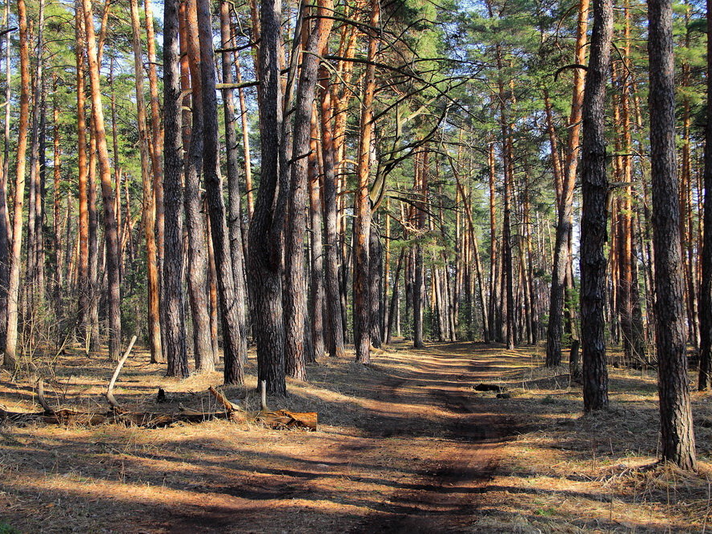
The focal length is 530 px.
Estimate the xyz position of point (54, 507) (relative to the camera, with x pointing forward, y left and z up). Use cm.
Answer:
(469, 271, -216)

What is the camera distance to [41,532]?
4213mm

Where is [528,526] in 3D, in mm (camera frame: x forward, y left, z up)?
(4415, -1440, -2171)

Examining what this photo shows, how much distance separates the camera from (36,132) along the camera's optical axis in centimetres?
1892

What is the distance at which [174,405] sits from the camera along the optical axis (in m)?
9.07

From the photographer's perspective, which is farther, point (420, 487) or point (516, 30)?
point (516, 30)

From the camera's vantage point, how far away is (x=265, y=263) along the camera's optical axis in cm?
934

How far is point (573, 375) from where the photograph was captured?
1246cm

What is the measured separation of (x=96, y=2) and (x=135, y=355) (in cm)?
1208

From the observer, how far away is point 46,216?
3644 centimetres

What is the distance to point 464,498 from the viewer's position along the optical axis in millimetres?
5392

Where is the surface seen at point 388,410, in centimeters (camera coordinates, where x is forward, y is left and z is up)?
(1062, -65, -289)

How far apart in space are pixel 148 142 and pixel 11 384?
41.7 feet

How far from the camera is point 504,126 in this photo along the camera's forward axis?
2290 centimetres

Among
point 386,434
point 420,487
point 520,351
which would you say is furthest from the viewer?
point 520,351

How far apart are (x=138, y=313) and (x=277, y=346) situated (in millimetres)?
22620

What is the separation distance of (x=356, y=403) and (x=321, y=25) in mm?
7730

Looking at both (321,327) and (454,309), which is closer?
(321,327)

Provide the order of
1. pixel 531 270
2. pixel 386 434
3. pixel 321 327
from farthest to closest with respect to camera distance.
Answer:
pixel 531 270 → pixel 321 327 → pixel 386 434

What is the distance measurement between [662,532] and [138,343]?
89.7ft

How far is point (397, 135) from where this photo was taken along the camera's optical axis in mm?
12434

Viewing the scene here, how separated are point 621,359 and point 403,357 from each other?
8215 millimetres

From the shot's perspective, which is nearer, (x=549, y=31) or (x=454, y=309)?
(x=549, y=31)
